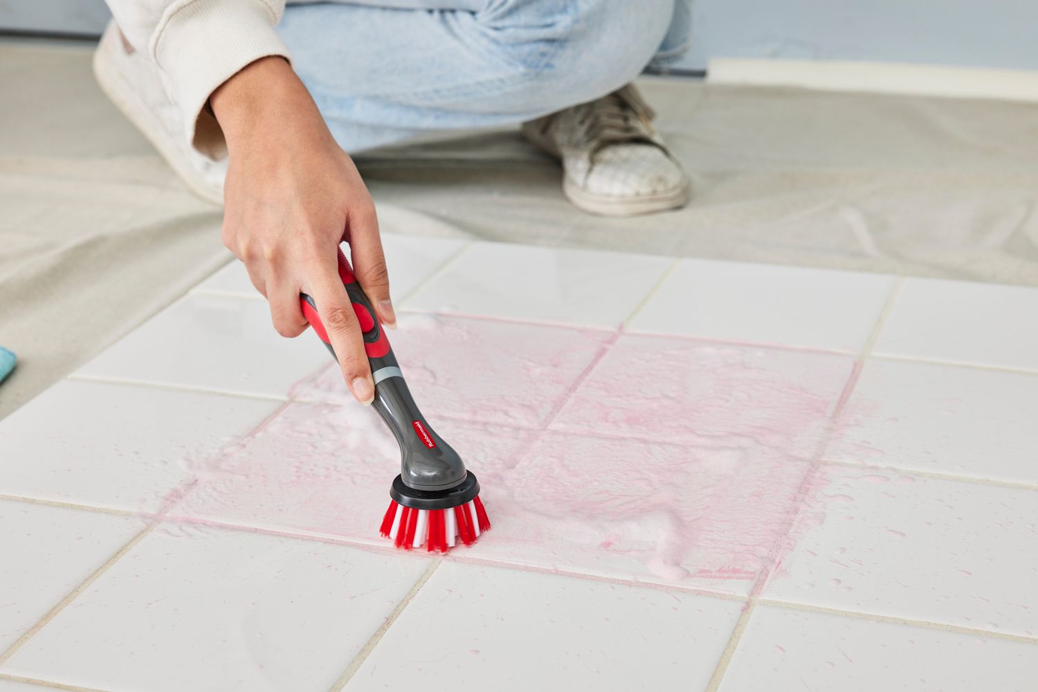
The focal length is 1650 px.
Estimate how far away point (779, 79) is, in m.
1.914
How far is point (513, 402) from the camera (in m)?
1.110
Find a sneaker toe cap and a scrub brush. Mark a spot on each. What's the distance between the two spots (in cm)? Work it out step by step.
Sneaker toe cap: at (633, 172), depth ~ 149.6 cm
Scrub brush: at (423, 453), depth ~ 94.5 cm
Gap across the image ~ 27.0 cm
Depth gap = 149.6 - 94.5 = 55.1 cm
Total distance = sqrt(gap across the image**2 + depth gap**2) = sqrt(27.0**2 + 55.1**2) = 61.4 cm
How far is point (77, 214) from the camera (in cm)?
152.1
